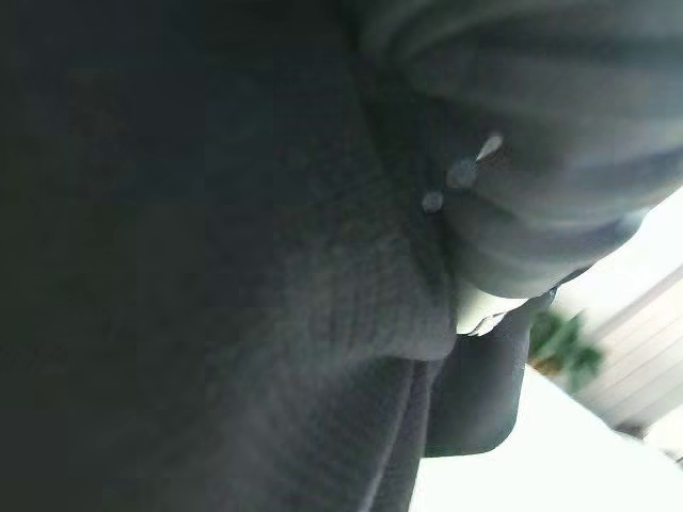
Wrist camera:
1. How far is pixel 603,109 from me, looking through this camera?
4.3 cm
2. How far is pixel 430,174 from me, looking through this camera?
6.6 cm
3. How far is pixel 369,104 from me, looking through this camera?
6.1 cm
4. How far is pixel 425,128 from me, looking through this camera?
6.1 cm
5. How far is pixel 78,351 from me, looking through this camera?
3.8 cm
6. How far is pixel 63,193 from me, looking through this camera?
3.8 cm
